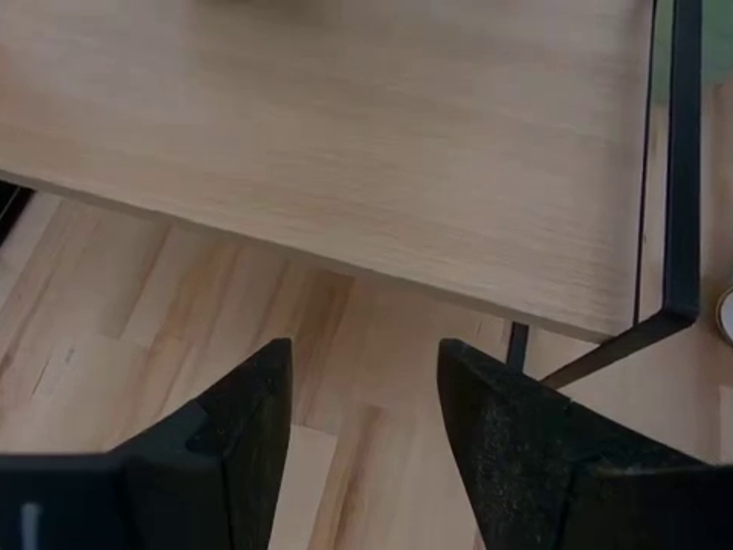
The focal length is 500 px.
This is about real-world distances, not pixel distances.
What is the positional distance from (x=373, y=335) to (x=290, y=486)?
4.35 inches

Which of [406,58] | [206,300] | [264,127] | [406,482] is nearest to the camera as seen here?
[264,127]

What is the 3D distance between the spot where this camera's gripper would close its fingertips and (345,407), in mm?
222

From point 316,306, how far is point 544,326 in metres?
0.180

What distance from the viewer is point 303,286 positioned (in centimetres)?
35.2

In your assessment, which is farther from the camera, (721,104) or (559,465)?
(721,104)

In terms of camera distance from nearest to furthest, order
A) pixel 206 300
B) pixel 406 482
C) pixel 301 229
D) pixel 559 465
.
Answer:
pixel 559 465 < pixel 301 229 < pixel 406 482 < pixel 206 300

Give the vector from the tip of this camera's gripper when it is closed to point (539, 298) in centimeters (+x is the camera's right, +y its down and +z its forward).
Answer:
(6.6, -1.1, 9.0)

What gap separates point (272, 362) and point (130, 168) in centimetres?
16.4

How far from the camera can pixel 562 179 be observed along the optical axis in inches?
8.78

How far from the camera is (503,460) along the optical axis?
0.259 feet

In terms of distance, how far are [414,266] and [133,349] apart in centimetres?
22.3

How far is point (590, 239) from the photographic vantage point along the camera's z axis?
0.695 ft

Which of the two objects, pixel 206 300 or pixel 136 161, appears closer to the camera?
pixel 136 161

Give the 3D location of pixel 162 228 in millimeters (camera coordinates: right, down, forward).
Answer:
(-154, -35, 362)

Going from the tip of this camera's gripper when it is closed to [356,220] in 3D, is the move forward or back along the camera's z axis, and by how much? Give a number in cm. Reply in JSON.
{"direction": "forward", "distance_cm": 9.9}

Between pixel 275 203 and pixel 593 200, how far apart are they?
5.36 inches

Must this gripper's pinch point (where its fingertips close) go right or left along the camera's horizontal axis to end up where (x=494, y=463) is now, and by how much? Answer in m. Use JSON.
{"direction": "right", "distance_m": 0.019}

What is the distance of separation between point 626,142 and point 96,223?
347mm

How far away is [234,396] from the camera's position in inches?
2.92

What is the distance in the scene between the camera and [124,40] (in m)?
0.242

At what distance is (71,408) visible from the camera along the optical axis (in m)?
0.306

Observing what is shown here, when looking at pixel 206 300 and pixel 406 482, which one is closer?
pixel 406 482

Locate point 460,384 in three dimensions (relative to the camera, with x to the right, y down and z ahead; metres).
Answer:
(0.017, 0.020, 0.093)

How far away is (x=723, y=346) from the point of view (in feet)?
1.168

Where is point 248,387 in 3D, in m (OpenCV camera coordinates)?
(-0.019, 0.018, 0.078)

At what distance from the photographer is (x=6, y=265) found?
13.46 inches
